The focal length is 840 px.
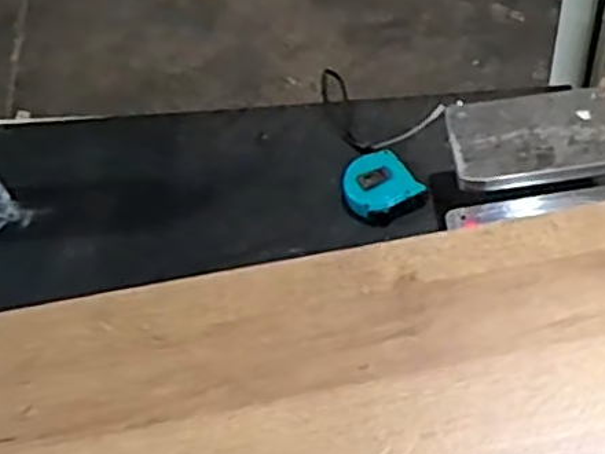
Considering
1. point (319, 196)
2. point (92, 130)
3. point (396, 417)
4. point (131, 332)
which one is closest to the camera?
point (396, 417)

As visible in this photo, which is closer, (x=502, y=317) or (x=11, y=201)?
(x=502, y=317)

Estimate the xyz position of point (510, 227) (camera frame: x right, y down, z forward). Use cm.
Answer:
(18.0, 0.0, 70.6)

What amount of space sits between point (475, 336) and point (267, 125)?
35.6cm

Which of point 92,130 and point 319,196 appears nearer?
point 319,196

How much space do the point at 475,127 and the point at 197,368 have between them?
0.323m

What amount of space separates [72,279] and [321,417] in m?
0.322

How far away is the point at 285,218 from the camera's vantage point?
2.748 ft

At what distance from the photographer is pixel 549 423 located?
1.985 feet

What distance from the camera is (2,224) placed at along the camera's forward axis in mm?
888

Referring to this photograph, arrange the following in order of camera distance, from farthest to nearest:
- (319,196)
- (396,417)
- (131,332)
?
(319,196), (131,332), (396,417)

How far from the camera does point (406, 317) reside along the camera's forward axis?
2.217 ft

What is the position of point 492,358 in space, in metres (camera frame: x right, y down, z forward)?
(0.150, 0.104, 0.641)

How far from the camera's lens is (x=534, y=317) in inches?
25.70

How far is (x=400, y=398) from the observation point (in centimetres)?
63.3

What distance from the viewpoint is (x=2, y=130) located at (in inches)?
39.08

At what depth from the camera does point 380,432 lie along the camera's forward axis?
0.620m

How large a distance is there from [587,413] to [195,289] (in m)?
0.337

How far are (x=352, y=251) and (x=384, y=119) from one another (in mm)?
246

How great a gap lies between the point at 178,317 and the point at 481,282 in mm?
249

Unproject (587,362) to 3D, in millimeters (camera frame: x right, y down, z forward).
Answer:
(223, 106, 626)

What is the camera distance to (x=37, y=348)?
0.705 meters

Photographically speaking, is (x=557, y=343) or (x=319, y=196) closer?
(x=557, y=343)
